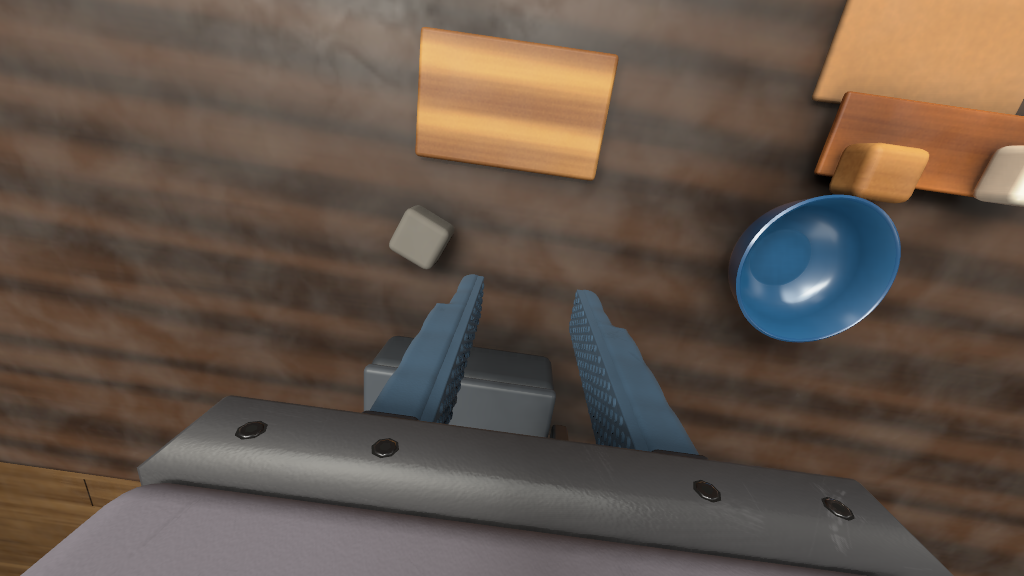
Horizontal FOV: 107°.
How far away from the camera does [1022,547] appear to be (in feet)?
1.232

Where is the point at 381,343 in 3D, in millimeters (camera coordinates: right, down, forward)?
(-113, 48, 331)

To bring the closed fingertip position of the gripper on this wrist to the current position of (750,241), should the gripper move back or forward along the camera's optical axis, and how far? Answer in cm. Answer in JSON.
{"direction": "forward", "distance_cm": 3.5}

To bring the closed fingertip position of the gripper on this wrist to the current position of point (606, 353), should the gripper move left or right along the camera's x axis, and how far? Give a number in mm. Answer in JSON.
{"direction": "right", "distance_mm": 26}

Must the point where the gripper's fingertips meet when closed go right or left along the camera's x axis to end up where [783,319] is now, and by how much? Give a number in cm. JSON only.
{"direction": "right", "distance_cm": 19.1}

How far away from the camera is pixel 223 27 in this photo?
0.255 metres

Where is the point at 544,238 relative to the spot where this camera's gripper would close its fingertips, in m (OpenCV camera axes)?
(0.017, -0.046, 0.085)

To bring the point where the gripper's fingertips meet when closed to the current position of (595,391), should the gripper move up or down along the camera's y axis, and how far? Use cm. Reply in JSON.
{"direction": "down", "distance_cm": 2.9}

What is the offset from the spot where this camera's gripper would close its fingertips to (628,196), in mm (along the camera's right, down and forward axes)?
(77, -75, 72)

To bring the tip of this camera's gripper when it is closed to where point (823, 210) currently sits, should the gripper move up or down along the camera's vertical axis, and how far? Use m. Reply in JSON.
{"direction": "up", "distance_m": 0.061}

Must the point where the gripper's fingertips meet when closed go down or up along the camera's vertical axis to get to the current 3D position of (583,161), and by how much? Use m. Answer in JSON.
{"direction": "up", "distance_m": 0.097}

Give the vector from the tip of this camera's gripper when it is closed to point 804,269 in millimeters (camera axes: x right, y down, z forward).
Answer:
(210, -22, 77)

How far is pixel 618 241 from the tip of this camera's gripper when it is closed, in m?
0.119

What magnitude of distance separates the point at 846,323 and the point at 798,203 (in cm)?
9.6

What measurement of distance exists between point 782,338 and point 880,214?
0.307 feet

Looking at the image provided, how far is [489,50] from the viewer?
0.247 metres

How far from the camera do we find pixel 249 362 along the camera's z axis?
0.343 metres

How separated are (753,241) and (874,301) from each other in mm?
96

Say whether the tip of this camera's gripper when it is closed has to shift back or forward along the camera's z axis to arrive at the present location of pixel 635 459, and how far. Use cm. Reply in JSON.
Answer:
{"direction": "back", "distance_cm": 13.4}

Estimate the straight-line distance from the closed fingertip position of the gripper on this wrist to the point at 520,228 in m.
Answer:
0.099
